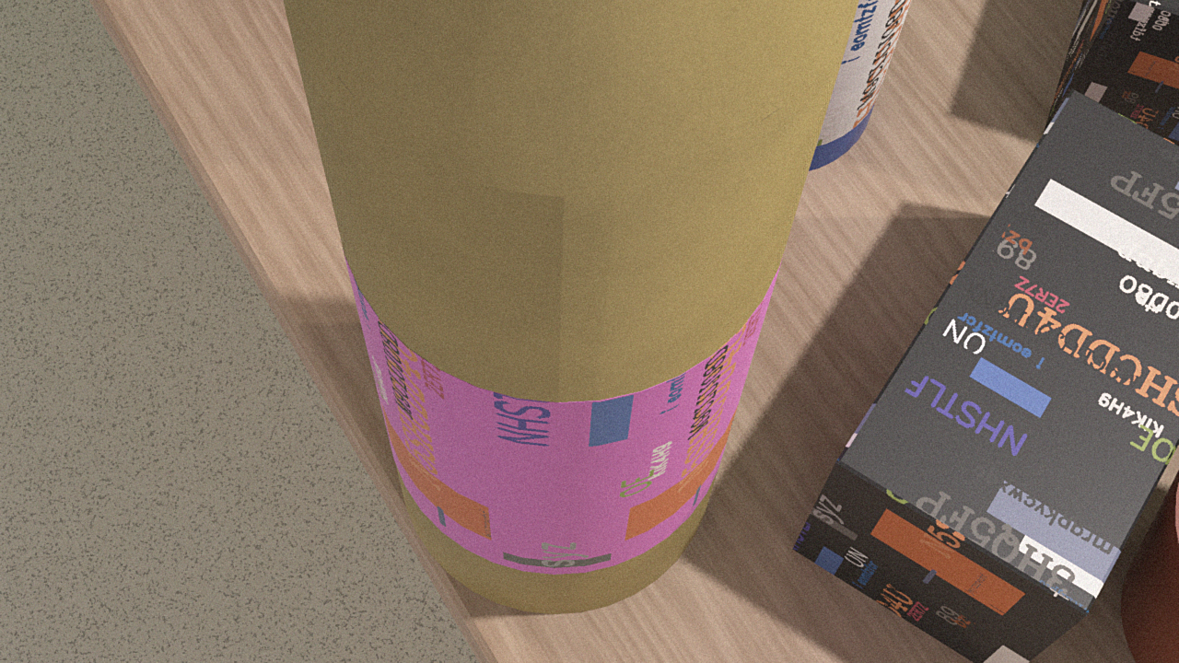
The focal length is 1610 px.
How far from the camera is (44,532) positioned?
1.20 meters

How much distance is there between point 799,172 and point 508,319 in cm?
5.3

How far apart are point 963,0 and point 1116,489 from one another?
0.670ft

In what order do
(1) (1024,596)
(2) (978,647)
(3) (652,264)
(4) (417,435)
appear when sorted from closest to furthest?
1. (3) (652,264)
2. (4) (417,435)
3. (1) (1024,596)
4. (2) (978,647)

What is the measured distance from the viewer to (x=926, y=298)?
47.9 centimetres

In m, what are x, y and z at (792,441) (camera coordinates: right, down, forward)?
(0.058, 0.031, 0.459)

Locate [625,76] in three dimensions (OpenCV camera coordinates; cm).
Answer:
(0.5, -3.4, 21.4)

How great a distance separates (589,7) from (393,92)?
32 millimetres

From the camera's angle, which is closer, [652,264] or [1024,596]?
[652,264]

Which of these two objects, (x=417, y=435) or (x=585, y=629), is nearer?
(x=417, y=435)

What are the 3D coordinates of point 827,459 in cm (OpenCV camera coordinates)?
(6.7, 3.6, 45.7)

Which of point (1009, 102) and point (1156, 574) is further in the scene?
point (1009, 102)

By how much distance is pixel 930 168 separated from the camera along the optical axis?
497mm

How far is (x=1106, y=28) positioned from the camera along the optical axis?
1.472 ft

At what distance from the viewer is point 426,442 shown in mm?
344

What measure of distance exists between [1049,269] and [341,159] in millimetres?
216

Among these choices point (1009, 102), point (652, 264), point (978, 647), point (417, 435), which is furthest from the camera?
point (1009, 102)

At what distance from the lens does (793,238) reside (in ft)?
1.59

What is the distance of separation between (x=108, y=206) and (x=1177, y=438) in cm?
108.3

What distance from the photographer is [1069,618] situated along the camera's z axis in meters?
0.37

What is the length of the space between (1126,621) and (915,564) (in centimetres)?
7.4

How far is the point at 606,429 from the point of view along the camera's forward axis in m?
0.31

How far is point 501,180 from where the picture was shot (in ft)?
0.73
